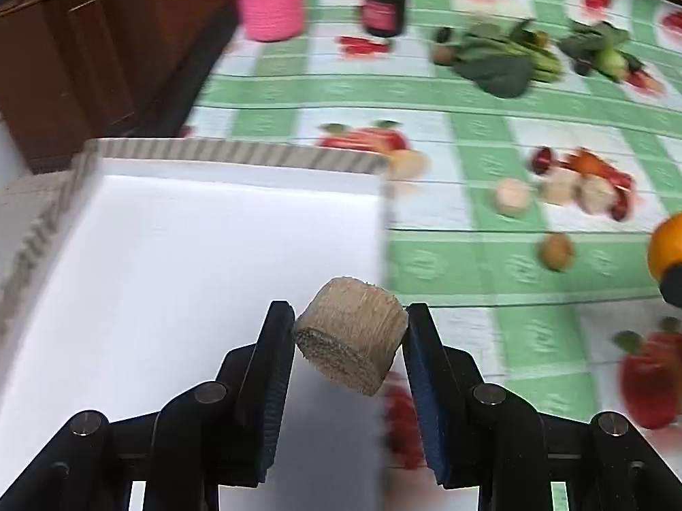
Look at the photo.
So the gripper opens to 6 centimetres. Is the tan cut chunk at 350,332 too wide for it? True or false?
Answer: false
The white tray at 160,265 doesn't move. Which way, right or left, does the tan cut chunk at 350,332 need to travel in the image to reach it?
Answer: left
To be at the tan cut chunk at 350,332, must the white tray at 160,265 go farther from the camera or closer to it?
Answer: closer
